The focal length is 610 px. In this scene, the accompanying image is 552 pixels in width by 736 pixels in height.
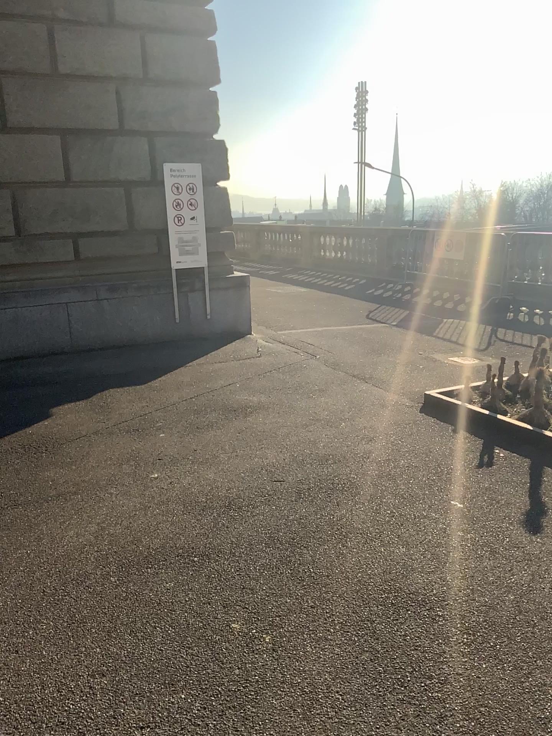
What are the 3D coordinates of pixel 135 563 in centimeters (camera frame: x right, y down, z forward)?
(-61, 89, 266)

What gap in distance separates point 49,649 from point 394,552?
1.46m

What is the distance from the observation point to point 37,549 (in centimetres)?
280

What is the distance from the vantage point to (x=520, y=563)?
2.62 metres

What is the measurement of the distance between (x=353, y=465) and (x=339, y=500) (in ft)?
1.64

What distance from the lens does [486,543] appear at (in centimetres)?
280

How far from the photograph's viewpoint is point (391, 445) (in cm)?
406

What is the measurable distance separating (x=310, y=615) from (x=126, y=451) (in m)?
1.95

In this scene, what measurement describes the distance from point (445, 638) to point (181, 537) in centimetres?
128

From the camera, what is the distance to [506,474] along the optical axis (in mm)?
3562

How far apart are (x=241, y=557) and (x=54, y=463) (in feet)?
5.19

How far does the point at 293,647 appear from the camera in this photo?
7.00 ft

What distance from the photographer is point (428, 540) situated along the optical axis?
2.82 m

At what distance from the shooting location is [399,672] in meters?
2.01

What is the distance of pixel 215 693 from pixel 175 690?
130 millimetres

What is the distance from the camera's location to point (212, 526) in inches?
118

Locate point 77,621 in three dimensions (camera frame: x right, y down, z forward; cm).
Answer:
(-74, 98, 229)

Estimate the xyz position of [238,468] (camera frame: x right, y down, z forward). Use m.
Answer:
(-0.22, 0.65, 3.66)
